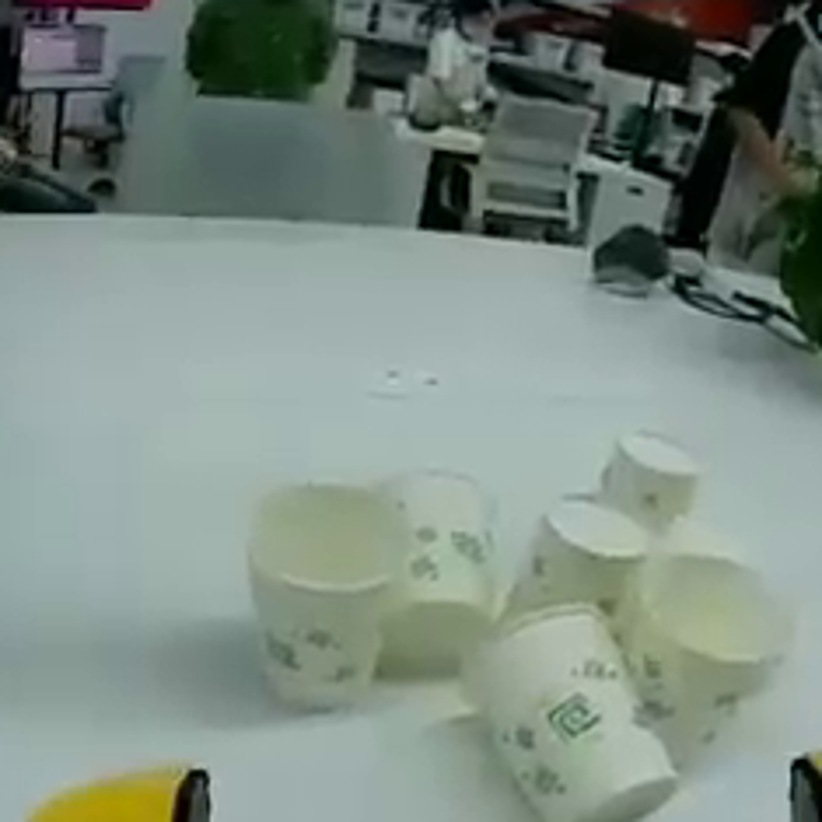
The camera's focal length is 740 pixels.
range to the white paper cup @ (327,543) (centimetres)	30.5
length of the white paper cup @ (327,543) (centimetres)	9.7
